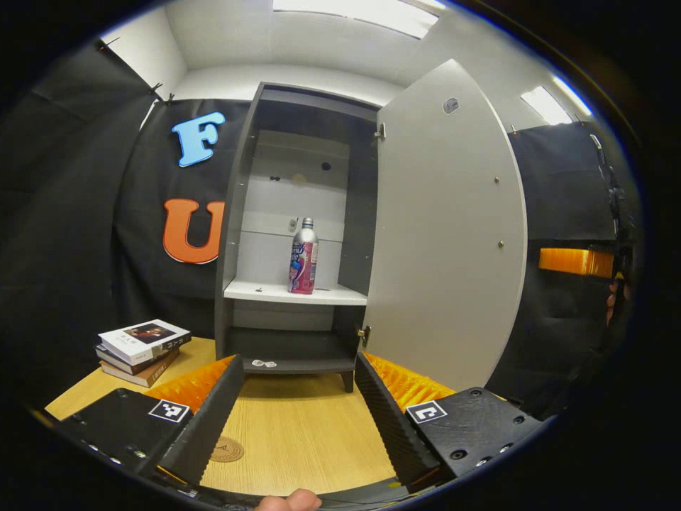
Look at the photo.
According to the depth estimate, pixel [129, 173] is 61.2 cm from the camera.
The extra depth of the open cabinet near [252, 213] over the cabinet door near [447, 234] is 33.5 cm.
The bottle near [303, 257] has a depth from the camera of 49.4 cm.
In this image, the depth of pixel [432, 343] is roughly 32.7 cm.
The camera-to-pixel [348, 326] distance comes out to 61.2 cm.
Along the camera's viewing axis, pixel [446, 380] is 27.6 cm out.
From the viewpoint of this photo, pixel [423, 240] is 38.4 cm away.
